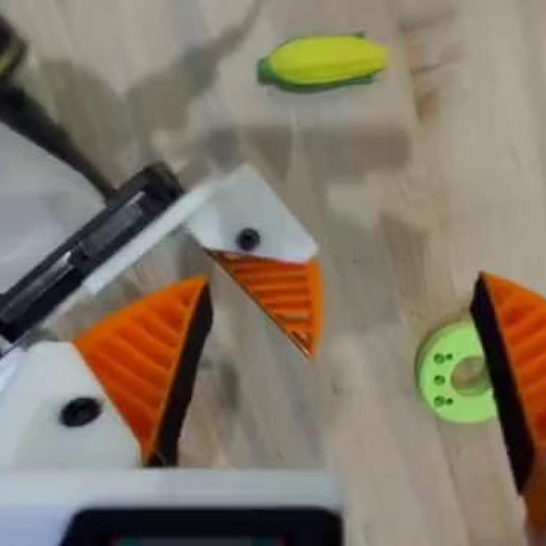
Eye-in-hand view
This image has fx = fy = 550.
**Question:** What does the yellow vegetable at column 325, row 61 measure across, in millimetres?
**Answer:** 34mm

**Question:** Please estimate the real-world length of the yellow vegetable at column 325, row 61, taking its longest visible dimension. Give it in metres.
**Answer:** 0.090m

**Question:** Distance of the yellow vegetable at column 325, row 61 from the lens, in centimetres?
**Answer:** 37.0cm

